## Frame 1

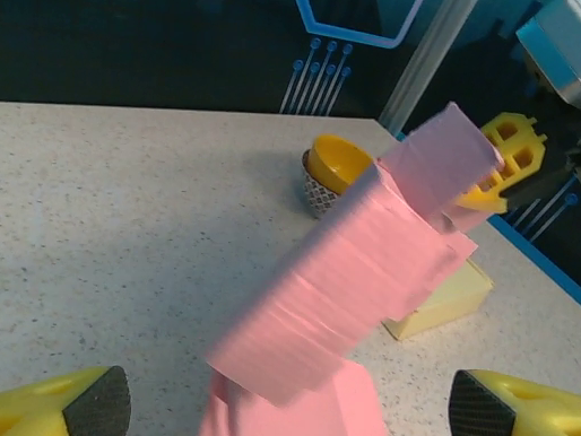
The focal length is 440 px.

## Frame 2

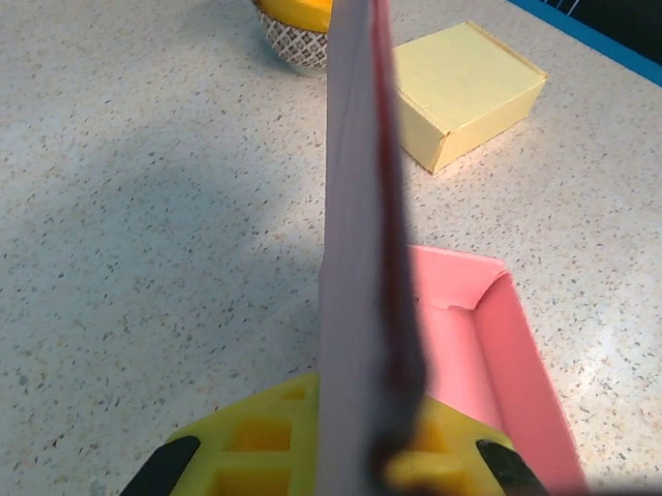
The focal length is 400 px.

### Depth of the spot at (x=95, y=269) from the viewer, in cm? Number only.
25.0

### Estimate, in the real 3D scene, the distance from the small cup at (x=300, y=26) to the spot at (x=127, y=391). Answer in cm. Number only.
28.2

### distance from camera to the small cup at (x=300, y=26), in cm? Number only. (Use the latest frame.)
31.2

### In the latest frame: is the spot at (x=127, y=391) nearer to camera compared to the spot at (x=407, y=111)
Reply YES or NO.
YES

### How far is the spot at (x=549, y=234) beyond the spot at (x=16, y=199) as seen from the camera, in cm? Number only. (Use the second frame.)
5.6

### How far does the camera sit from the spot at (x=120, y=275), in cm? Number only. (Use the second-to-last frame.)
38.5

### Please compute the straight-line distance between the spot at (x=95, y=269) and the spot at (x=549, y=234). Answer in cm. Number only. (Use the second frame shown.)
33.3

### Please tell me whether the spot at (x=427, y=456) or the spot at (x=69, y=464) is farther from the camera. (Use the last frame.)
spot at (x=69, y=464)

